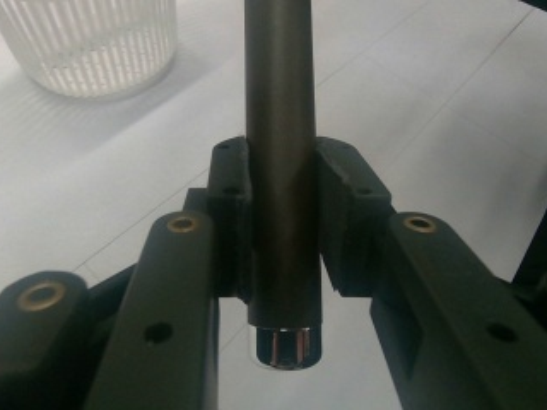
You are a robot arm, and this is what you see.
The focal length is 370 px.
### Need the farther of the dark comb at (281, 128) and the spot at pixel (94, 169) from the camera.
spot at pixel (94, 169)

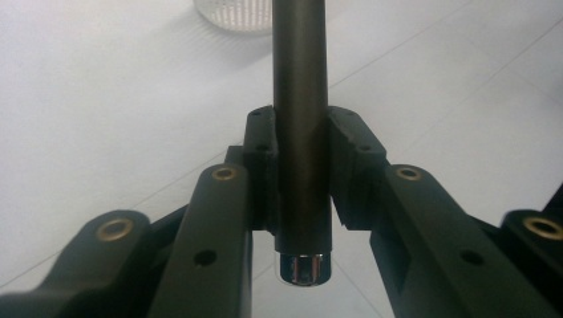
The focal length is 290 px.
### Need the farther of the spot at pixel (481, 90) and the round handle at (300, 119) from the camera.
spot at pixel (481, 90)

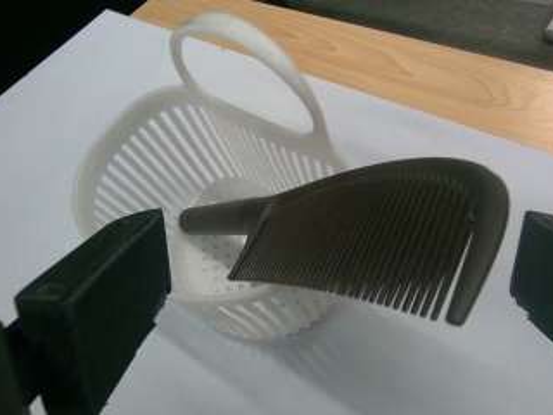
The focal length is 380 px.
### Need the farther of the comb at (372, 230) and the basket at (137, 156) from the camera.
basket

